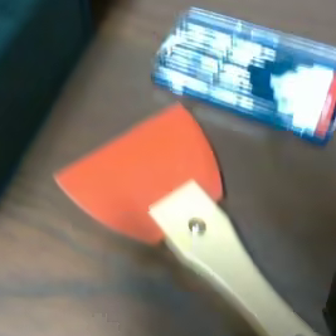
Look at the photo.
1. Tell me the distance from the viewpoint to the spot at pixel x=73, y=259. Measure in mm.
230 millimetres.
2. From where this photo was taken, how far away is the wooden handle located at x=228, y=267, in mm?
220 millimetres.
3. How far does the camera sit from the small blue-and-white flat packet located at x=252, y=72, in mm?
302 millimetres.
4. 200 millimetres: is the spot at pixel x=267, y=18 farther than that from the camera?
Yes.
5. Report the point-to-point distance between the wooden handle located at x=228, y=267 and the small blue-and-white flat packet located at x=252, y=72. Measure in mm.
150 millimetres.
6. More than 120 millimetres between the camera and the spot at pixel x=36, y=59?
Yes.
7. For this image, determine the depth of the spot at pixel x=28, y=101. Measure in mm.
238 millimetres.
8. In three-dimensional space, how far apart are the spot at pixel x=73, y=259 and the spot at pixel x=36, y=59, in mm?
119 millimetres.
